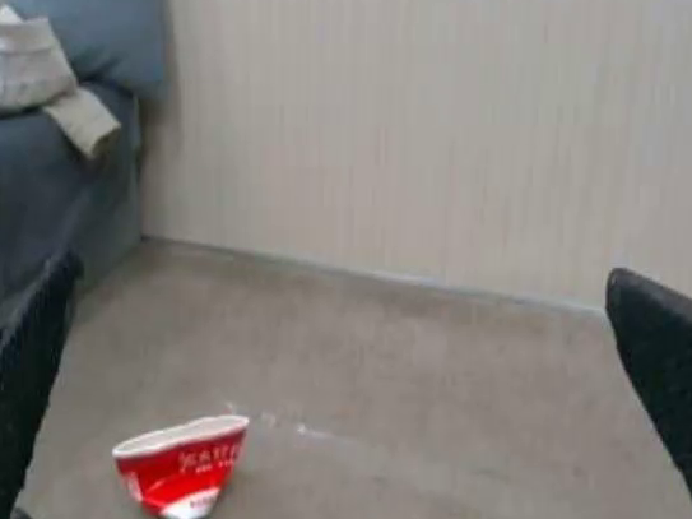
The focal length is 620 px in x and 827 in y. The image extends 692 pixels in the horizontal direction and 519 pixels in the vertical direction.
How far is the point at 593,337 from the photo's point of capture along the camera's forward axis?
1084 mm

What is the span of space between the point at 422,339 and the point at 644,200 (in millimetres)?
407

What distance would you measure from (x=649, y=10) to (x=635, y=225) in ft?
0.849

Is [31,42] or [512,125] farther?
[512,125]

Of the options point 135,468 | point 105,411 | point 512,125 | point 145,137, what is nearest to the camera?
point 135,468

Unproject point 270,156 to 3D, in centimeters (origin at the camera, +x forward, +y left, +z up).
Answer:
(122.8, 14.8, 15.0)

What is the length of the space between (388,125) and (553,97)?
28.0 cm

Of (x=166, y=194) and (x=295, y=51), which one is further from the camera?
(x=166, y=194)

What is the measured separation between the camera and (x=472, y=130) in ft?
3.685

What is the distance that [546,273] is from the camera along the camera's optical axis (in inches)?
45.45

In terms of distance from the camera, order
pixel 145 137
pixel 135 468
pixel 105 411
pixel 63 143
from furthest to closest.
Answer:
pixel 145 137 → pixel 63 143 → pixel 105 411 → pixel 135 468

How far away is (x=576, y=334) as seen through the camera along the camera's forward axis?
1.091 meters

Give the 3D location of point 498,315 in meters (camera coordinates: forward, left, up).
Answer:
(1.133, -0.270, -0.076)

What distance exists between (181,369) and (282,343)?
17.0 centimetres

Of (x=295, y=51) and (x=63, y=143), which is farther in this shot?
(x=295, y=51)

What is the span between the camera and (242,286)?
1193mm

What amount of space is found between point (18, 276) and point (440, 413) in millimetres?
651

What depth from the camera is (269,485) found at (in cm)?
76.7

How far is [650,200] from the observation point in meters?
1.082

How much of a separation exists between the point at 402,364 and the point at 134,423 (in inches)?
16.33

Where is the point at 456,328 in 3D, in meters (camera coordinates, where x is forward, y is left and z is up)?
(1.096, -0.190, -0.091)

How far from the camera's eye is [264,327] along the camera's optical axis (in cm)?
107.5

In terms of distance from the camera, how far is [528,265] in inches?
45.60
